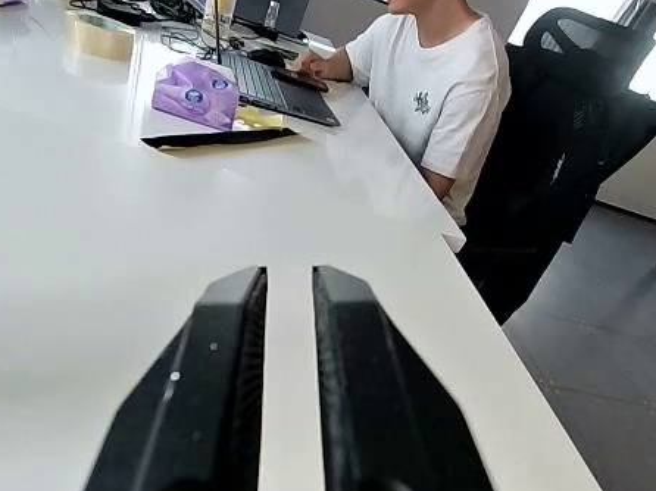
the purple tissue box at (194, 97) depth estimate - 55.0 cm
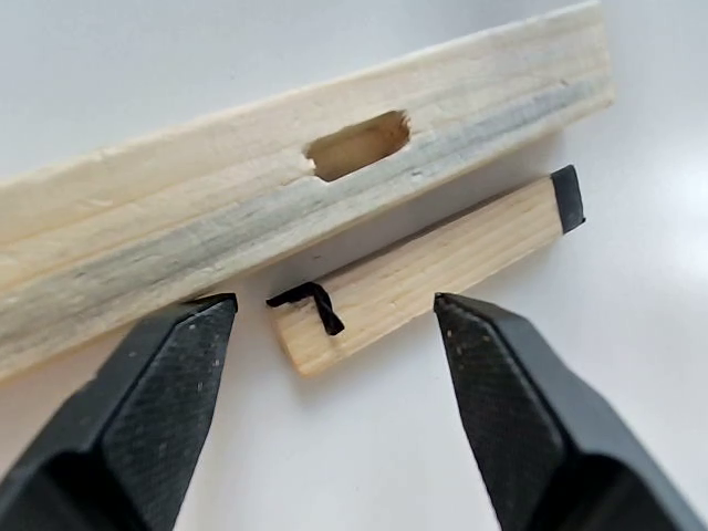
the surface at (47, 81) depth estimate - 7.4 cm
